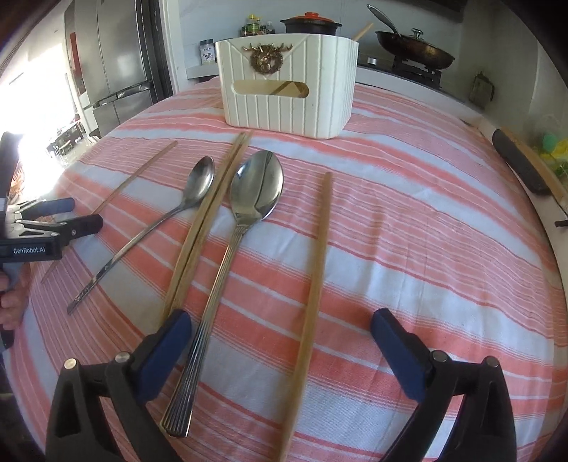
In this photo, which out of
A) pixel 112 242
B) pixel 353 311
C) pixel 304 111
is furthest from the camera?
pixel 304 111

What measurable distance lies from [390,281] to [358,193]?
0.080m

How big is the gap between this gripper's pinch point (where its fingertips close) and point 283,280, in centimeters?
1.8

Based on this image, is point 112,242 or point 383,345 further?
point 112,242

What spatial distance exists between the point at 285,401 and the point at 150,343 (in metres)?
0.066

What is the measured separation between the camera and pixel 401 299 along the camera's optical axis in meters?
0.113

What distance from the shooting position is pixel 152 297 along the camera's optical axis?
0.379 ft

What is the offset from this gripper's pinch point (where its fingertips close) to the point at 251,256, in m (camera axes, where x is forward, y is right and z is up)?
(0.004, -0.019, 0.030)

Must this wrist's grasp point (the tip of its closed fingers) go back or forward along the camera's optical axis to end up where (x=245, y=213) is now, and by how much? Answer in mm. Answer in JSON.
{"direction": "forward", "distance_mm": 20}

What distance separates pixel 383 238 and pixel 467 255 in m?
0.081

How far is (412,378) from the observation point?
2.38 inches

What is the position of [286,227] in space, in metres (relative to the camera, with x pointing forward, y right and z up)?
(0.147, 0.004, 0.012)

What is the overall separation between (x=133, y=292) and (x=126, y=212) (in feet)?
0.296

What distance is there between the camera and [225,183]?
171 mm

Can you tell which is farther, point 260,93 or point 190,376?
point 260,93

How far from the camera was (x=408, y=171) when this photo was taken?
0.188 meters

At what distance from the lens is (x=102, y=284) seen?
0.391 feet

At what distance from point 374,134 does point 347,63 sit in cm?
10.1

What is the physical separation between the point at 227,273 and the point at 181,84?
34.37 inches

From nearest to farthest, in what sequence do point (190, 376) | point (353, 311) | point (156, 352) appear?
point (156, 352)
point (190, 376)
point (353, 311)

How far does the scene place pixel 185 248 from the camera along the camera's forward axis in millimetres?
135

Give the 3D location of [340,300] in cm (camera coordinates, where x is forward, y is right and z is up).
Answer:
(11.5, 3.3, -3.0)

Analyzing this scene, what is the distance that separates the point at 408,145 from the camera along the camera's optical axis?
220mm

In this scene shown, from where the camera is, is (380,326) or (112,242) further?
(112,242)

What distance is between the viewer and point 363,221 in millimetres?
149

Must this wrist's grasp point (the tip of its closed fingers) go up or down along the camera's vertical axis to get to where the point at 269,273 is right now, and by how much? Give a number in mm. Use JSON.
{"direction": "up", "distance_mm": 21}

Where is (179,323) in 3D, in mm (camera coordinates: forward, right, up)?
(93, -49, -38)
